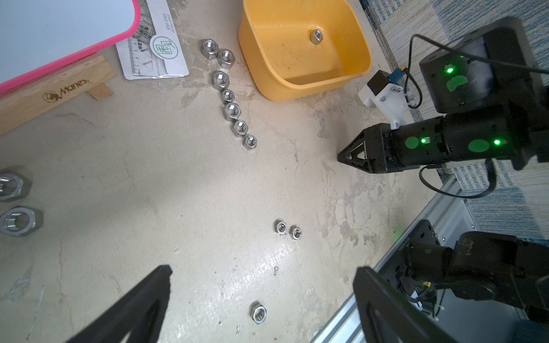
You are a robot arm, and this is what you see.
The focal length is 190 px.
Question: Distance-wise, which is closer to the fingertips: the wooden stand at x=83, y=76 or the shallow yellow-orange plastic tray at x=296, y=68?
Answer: The wooden stand is closer.

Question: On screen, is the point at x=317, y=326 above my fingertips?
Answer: No.

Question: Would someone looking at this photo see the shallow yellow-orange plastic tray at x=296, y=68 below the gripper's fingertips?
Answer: No.

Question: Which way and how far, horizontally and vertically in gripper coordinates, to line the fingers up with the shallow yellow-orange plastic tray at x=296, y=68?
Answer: Go 5.4 cm right and 8.0 cm up.

